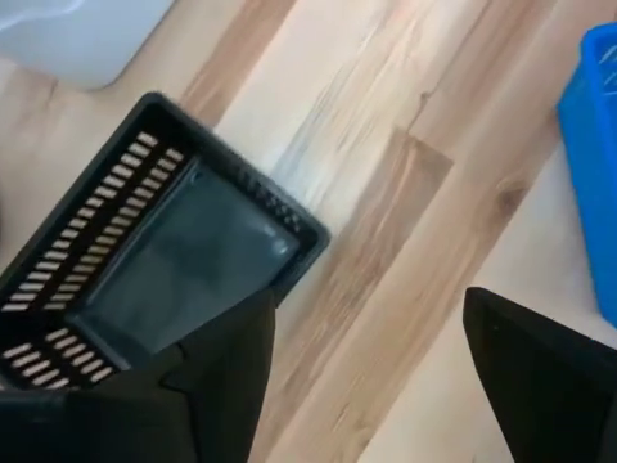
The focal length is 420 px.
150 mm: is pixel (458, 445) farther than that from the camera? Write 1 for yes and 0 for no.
1
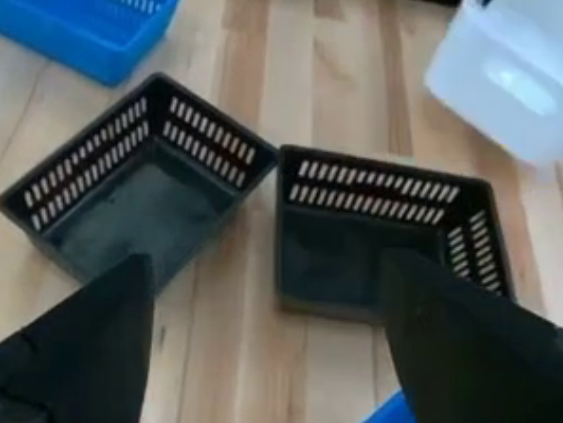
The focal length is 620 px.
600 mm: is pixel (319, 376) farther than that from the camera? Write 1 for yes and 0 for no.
0
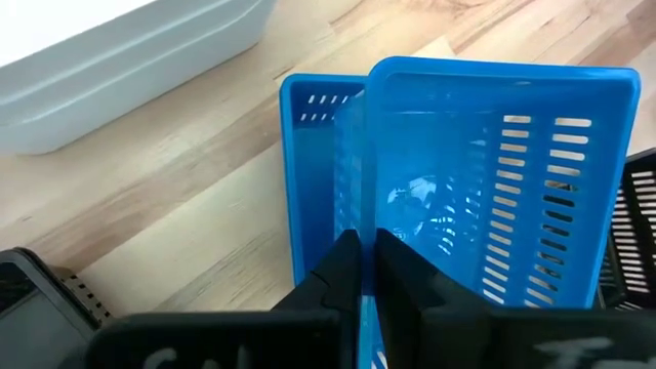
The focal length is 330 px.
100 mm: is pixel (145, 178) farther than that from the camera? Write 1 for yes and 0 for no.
1
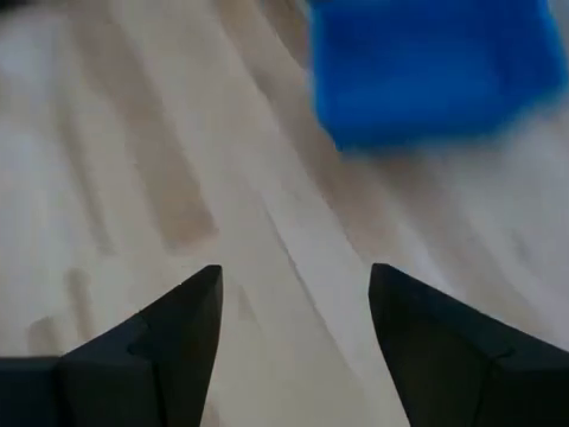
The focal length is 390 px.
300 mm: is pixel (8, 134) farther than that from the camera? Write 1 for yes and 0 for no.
1
